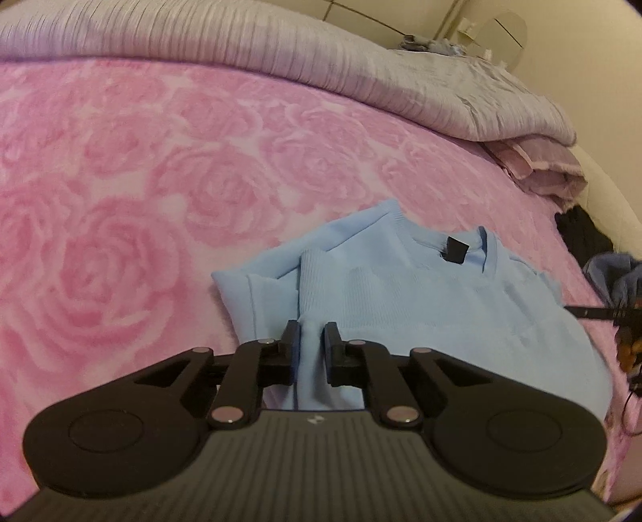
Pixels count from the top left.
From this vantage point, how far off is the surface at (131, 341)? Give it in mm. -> 127
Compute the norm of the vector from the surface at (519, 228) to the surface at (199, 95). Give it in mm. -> 596
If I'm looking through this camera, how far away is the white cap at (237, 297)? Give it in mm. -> not in frame
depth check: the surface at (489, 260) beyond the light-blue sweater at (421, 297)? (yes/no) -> yes
